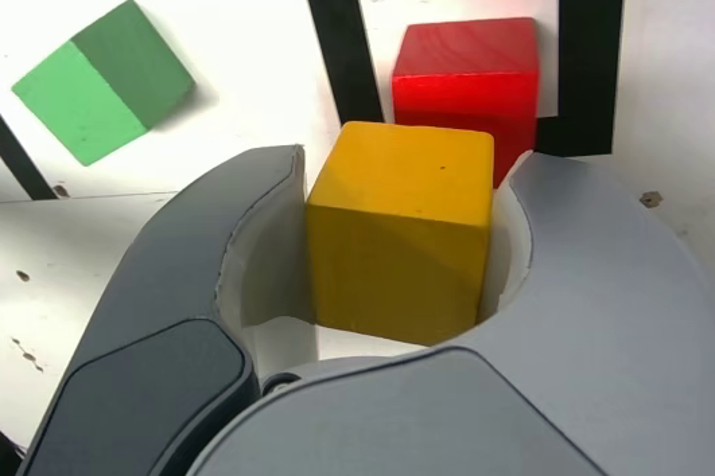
<question>Which one is less deep in the scene, the red cube at x=465, y=74 or the yellow cube at x=400, y=199?
[A] the yellow cube [B] the red cube</question>
<answer>[A] the yellow cube</answer>
<question>Confirm or deny: the yellow cube at x=400, y=199 is wider than 0.078 m.
[A] Yes [B] No</question>
<answer>[B] No</answer>
